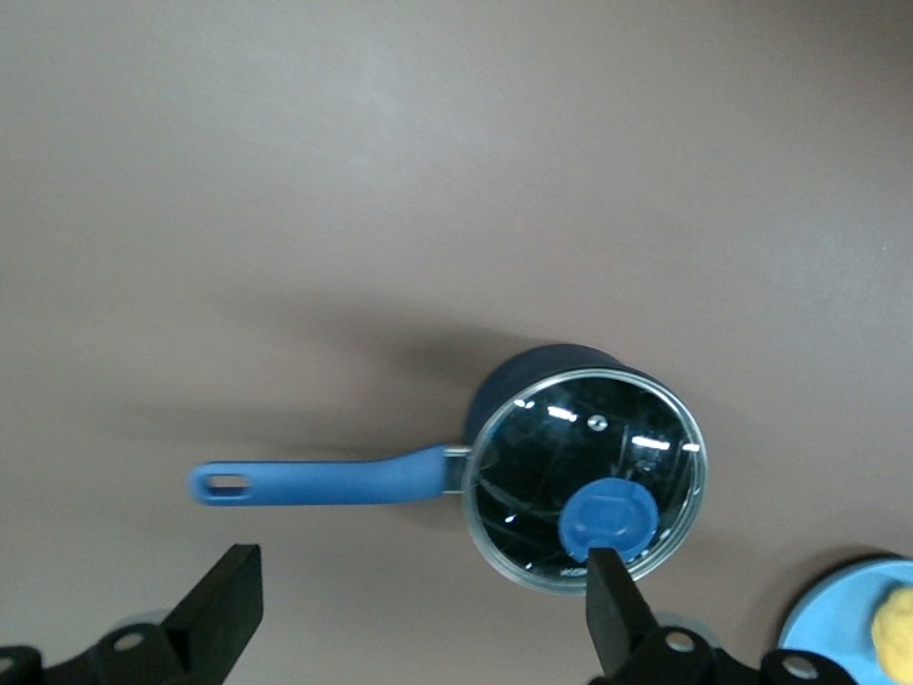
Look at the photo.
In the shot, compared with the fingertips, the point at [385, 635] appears lower.
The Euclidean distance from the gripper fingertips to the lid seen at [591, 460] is 22.3 cm.
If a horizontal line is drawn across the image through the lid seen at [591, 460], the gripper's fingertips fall below it.
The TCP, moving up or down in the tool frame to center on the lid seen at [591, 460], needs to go 2.9 cm down.
